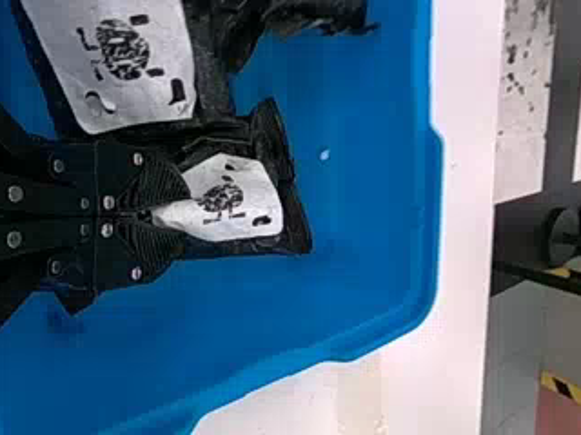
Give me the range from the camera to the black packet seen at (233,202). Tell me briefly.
About 18.8cm.
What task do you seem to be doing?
You seem to be picking a black packet with a white label out of a blue bin.
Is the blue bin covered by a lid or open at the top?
The blue bin is open at the top.
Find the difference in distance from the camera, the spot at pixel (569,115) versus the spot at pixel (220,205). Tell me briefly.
Approximately 171.5cm.
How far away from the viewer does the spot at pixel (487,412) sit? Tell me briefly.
Its depth is about 199.7cm.
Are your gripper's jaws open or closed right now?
They are closed, pinching the edge of a white label on a black packet.
